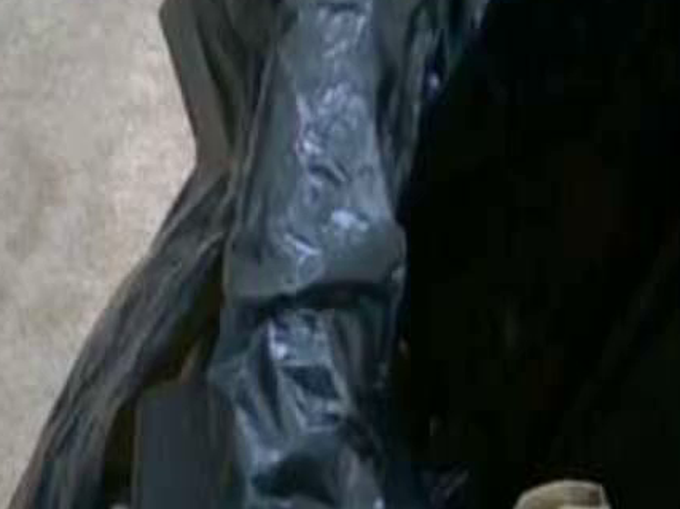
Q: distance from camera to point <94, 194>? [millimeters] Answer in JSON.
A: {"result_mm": 647}
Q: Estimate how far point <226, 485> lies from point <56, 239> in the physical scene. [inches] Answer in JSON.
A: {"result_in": 22.5}
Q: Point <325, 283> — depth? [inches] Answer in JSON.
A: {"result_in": 3.8}
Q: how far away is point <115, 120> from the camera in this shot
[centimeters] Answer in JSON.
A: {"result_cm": 69.3}
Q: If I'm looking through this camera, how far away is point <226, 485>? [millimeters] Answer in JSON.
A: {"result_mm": 86}
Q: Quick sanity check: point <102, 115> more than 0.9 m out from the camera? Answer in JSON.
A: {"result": false}
